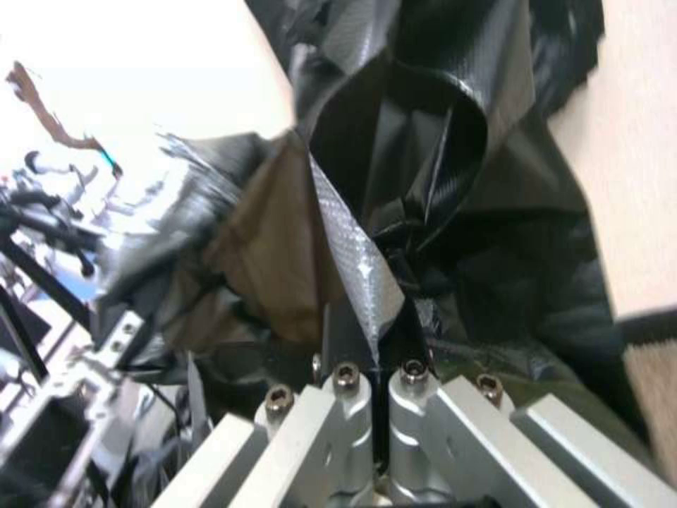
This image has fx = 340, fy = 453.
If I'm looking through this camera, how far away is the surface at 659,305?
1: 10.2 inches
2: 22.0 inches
2
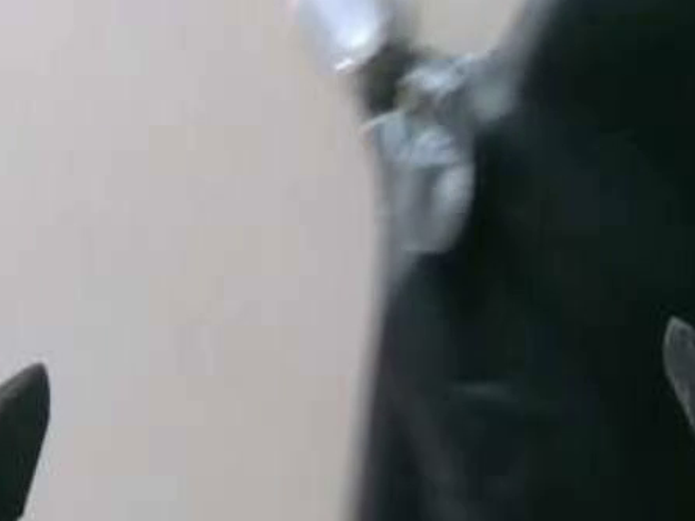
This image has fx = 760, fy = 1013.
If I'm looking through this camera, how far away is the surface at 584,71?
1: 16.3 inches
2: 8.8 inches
2
